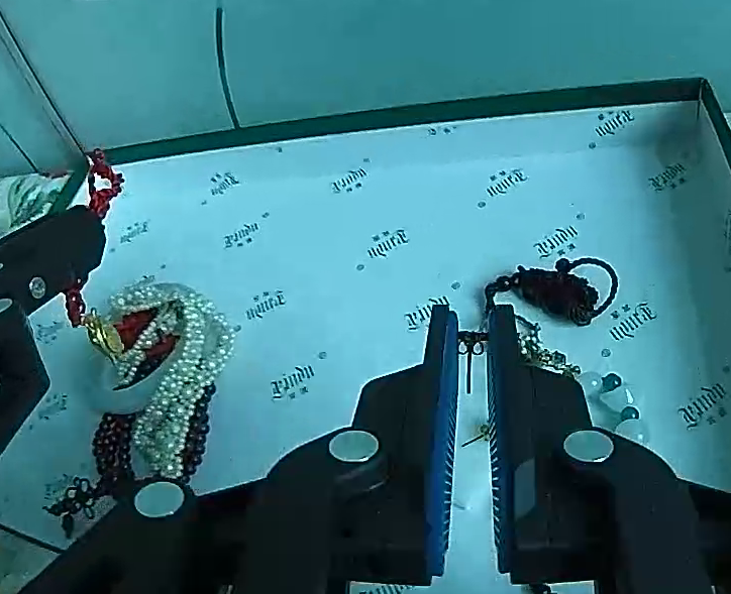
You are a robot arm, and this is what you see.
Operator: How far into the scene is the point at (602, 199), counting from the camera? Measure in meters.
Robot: 0.246 m.
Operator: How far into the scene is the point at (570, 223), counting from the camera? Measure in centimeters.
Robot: 24.4 cm.
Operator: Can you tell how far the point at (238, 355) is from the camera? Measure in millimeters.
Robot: 257 mm.
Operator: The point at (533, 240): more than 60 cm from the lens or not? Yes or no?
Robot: No.
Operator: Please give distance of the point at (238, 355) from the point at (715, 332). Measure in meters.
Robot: 0.185 m.
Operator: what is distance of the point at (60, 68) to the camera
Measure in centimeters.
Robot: 37.7 cm.
